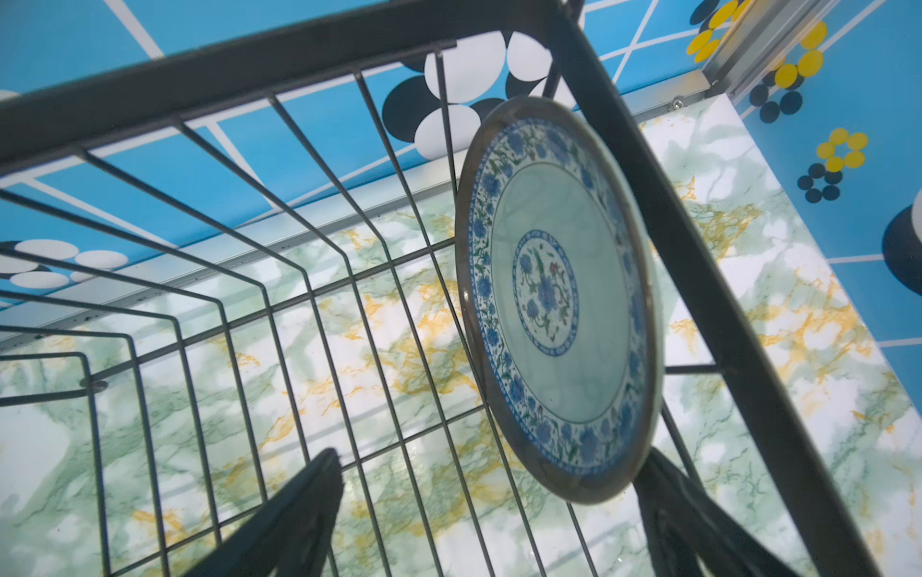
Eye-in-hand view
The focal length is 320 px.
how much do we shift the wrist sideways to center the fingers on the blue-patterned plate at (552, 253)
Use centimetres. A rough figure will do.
3 centimetres to the right

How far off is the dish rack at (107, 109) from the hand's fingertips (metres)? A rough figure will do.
0.13 metres

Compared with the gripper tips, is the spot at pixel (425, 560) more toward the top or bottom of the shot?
bottom

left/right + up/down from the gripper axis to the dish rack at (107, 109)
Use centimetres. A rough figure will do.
9 centimetres to the left, then 9 centimetres up

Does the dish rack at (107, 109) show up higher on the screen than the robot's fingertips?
yes

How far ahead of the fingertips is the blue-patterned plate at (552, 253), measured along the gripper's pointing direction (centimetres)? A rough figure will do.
6 centimetres

